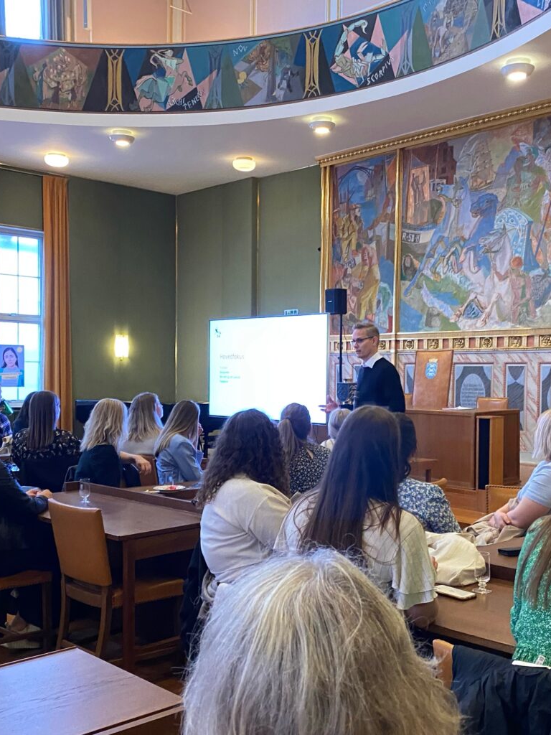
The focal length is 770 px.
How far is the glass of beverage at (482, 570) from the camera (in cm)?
292.5
